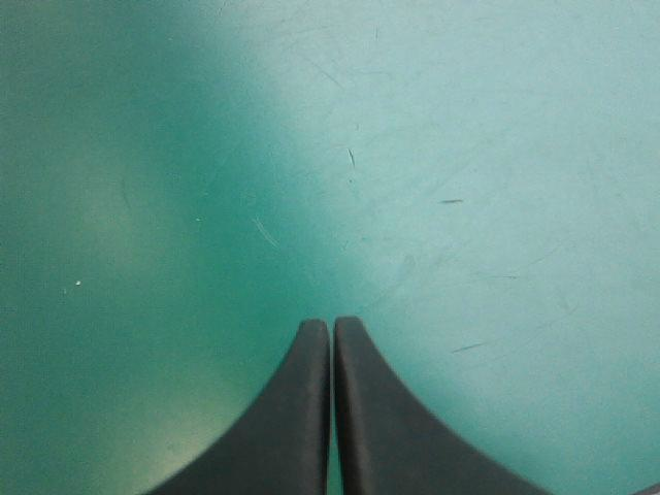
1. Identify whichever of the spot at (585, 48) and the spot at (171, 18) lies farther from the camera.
Farther: the spot at (171, 18)
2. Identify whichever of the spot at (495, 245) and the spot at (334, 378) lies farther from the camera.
Farther: the spot at (495, 245)
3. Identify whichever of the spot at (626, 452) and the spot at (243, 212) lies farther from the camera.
Farther: the spot at (243, 212)
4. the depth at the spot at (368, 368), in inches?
I'd say 3.6 inches.
